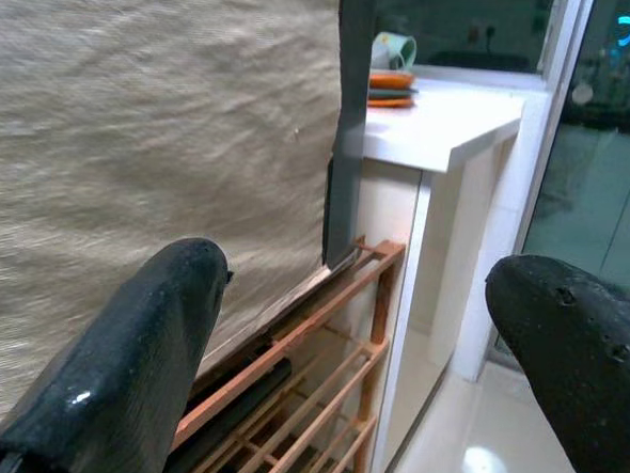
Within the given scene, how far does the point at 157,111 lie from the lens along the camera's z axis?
0.815 feet

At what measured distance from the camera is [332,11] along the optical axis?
0.366m

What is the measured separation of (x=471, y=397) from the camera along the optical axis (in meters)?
1.151

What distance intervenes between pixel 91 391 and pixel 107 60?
21.3cm

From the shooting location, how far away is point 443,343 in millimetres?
1016

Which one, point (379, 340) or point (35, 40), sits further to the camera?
point (379, 340)

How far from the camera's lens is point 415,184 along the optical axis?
2.017 ft

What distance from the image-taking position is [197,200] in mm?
291

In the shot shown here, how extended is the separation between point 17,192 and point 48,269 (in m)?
0.043

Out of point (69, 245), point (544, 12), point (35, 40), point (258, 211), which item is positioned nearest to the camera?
point (35, 40)

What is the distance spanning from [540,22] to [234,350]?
1.011 m

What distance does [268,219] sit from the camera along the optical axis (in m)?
0.367

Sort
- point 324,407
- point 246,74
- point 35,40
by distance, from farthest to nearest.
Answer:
point 324,407
point 246,74
point 35,40

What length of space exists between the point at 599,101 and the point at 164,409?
3.979ft

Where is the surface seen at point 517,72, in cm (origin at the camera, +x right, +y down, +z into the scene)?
(48.1, -39.1, 99.6)

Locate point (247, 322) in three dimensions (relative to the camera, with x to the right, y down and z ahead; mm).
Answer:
(-60, 76, 378)

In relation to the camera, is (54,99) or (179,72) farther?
(179,72)

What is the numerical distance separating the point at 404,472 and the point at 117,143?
98.1 cm

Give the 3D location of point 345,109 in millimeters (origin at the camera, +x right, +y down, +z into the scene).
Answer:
(31, -129, 433)

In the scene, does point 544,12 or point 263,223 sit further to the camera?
point 544,12

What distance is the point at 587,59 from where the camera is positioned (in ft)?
3.197

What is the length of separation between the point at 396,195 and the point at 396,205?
1.5 centimetres

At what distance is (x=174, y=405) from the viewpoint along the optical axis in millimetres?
77
